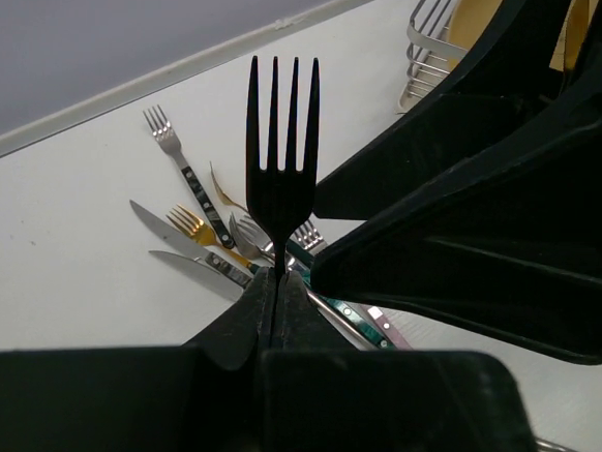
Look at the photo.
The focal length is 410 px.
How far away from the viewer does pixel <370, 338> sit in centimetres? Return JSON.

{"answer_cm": 38.7}

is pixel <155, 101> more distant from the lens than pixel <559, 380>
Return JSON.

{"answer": true}

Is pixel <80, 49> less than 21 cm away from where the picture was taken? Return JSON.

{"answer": false}

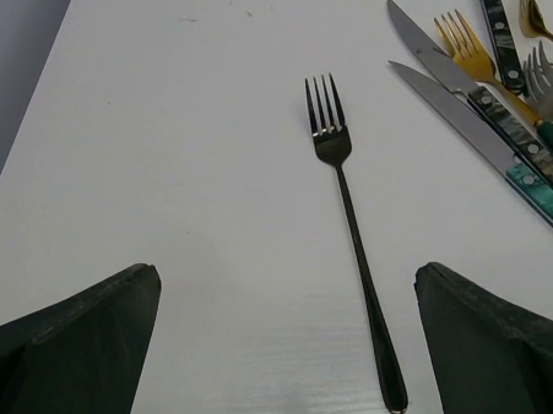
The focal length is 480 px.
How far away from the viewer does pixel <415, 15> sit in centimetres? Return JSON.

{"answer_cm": 36.1}

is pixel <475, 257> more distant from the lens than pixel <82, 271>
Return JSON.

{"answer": false}

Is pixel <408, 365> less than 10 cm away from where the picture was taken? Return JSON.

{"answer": false}

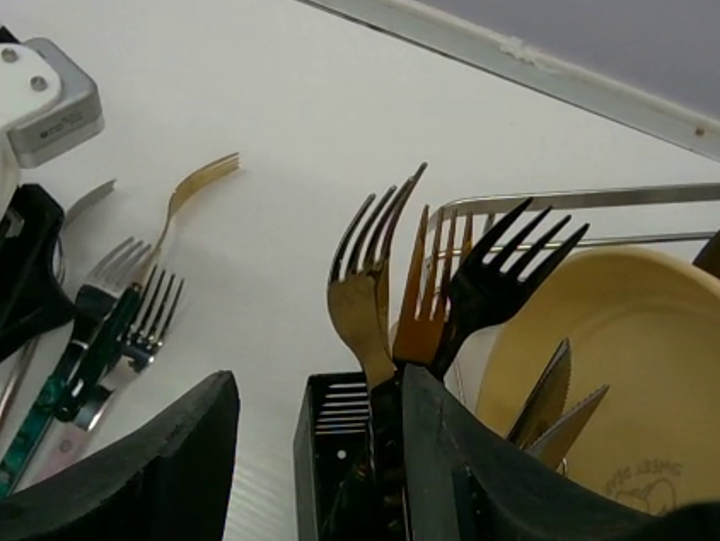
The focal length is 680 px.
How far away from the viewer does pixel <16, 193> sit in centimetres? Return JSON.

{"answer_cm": 28.9}

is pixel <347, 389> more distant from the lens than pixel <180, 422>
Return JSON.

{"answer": true}

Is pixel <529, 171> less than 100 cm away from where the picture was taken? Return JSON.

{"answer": true}

